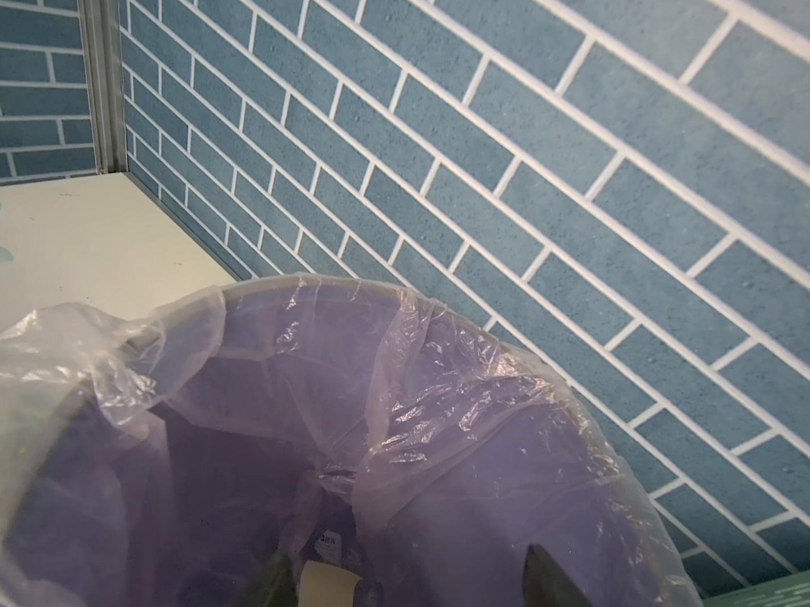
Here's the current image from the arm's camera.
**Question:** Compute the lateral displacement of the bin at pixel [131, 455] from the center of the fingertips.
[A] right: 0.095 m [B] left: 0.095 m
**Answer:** [B] left: 0.095 m

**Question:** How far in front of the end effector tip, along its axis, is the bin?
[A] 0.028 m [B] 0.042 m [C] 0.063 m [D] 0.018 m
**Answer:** [B] 0.042 m

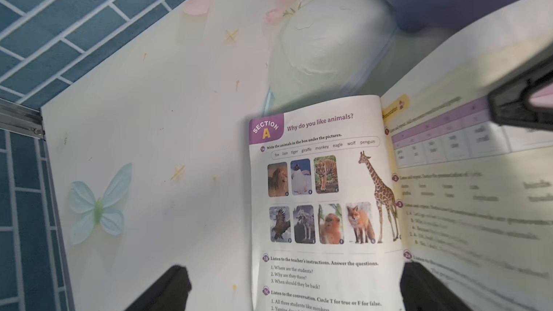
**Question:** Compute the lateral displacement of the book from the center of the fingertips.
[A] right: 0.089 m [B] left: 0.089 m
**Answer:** [A] right: 0.089 m

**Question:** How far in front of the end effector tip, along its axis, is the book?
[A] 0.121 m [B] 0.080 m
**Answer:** [A] 0.121 m

